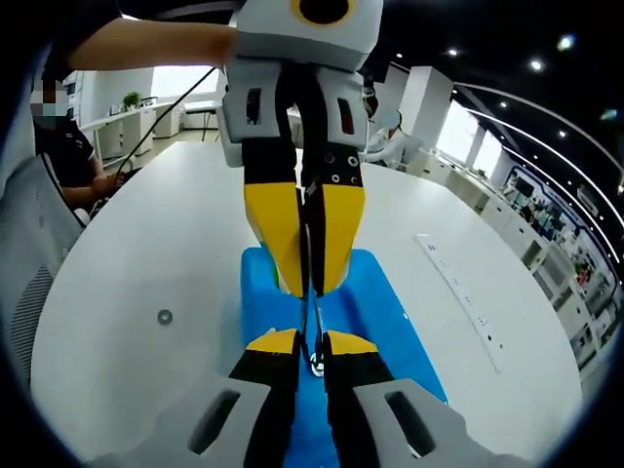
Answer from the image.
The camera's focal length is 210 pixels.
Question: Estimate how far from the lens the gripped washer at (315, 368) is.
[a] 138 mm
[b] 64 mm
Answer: [a] 138 mm

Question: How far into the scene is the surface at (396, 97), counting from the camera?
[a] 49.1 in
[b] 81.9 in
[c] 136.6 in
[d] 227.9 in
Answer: [c] 136.6 in

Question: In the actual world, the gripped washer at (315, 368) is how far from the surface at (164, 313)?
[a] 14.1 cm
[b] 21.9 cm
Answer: [a] 14.1 cm

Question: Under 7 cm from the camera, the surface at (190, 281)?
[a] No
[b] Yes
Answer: [a] No

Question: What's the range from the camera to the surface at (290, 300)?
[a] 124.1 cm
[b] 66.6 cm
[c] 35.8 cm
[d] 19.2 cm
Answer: [d] 19.2 cm

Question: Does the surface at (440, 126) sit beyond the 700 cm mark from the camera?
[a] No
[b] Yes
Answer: [a] No

